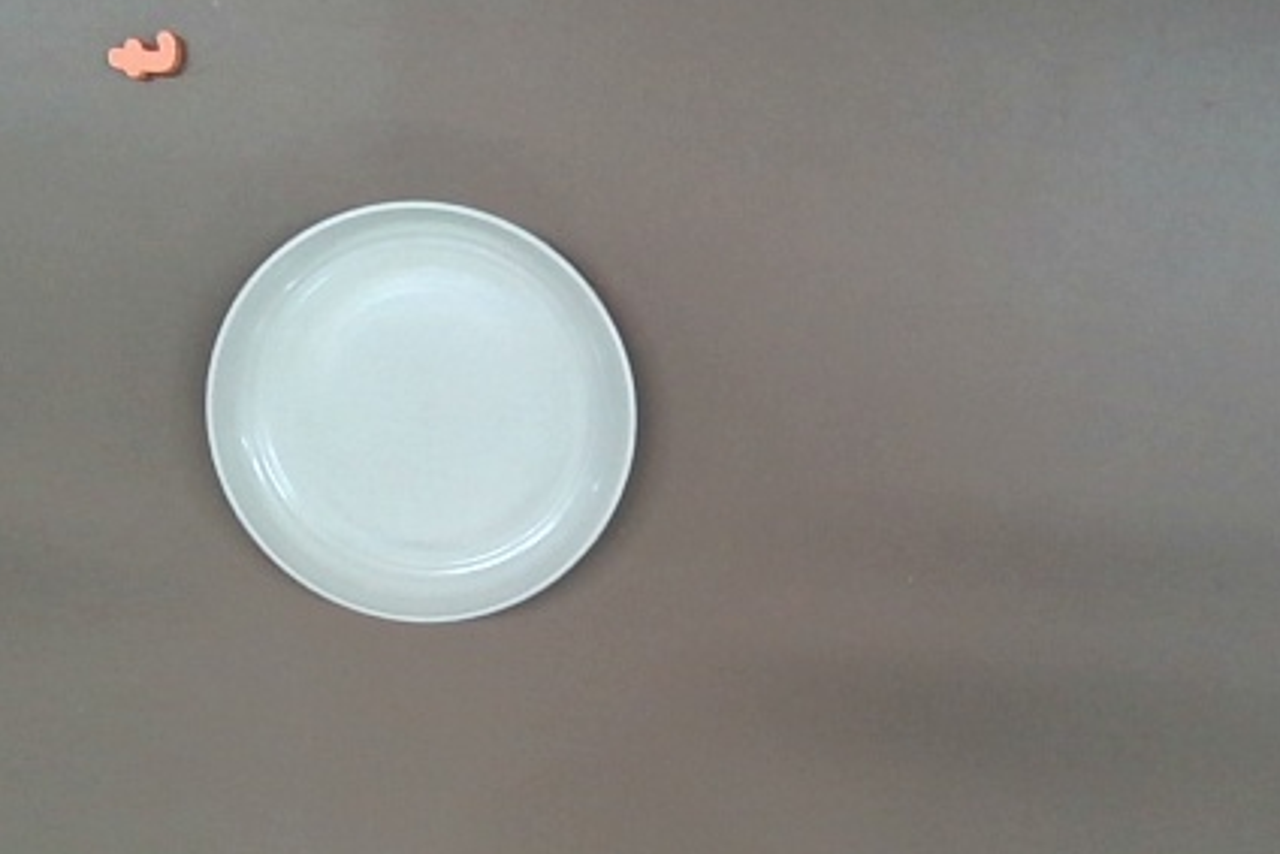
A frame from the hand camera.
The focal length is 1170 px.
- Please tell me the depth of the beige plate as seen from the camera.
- Its depth is about 0.560 meters.
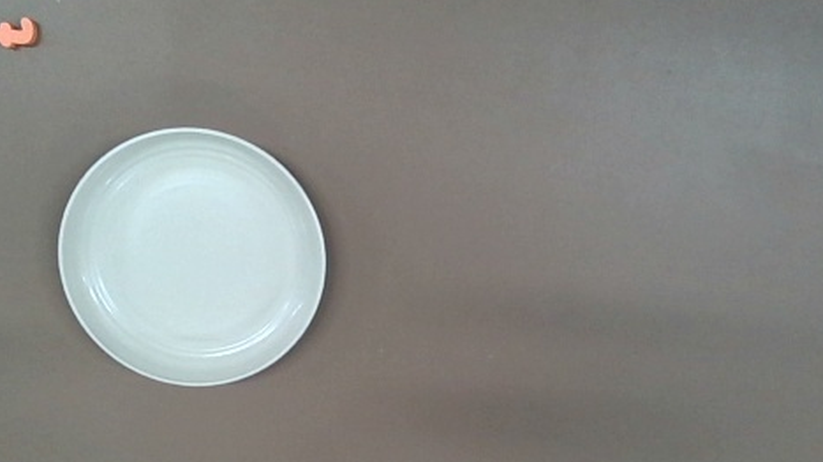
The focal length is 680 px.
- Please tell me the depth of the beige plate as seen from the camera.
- Its depth is about 0.531 meters.
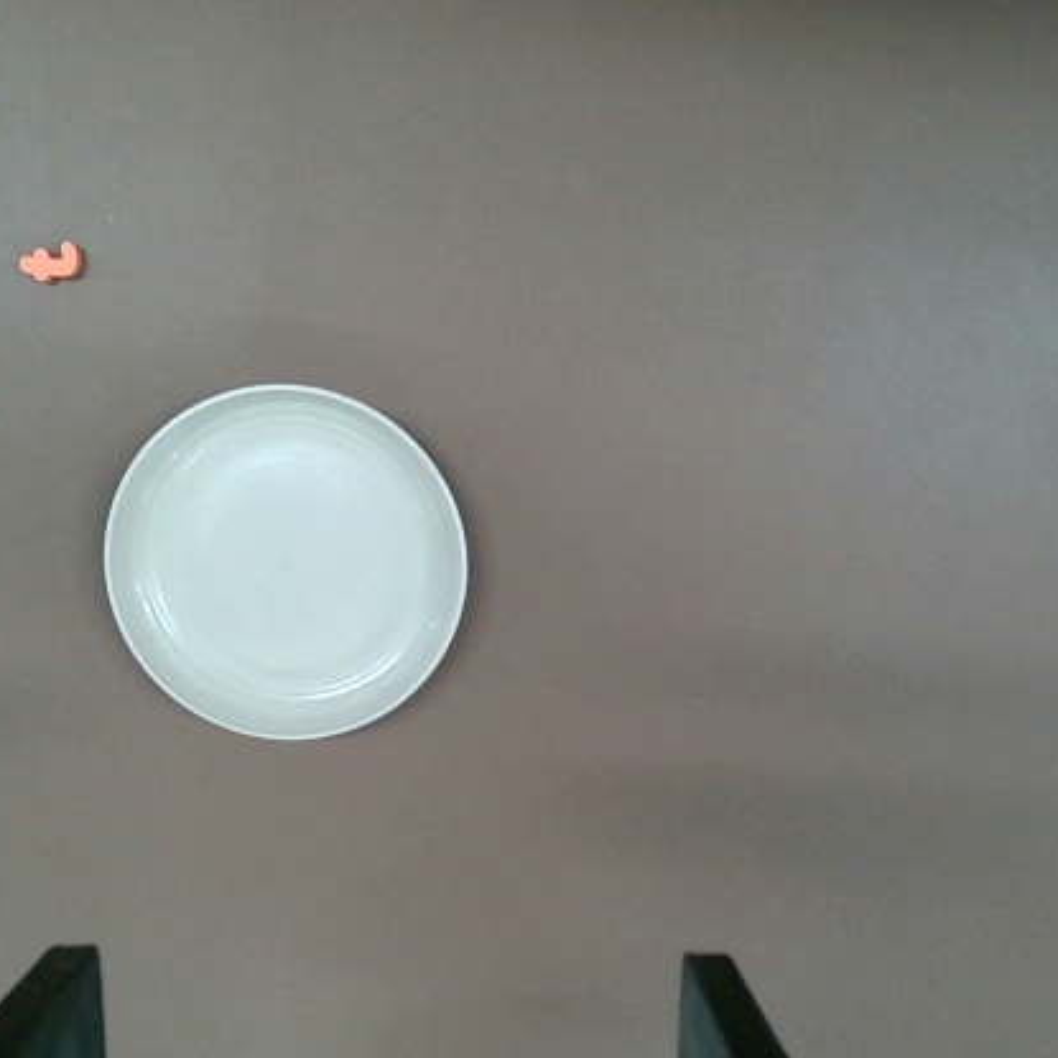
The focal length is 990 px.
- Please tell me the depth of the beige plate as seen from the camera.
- Its depth is about 0.561 meters.
